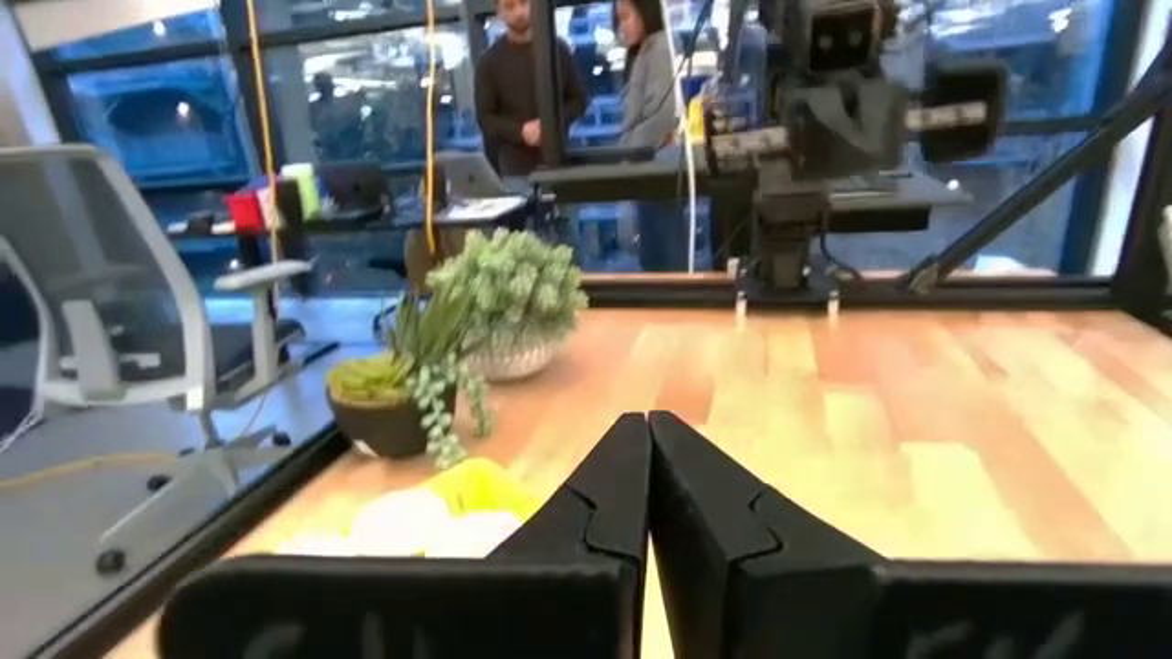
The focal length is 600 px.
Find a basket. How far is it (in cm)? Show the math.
Pixel: (480, 489)
Endpoints: (429, 485), (529, 491)
Apparent span = √((529 - 429)² + (491 - 485)²) = 100 px
Actual span ≈ 5.6 cm
Depth = focal length × actual span / apparent span = 600 × 5.6 / 100 = 33.6 cm
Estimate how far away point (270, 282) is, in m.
1.620
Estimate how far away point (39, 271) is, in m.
1.505
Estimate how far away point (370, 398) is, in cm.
43.4
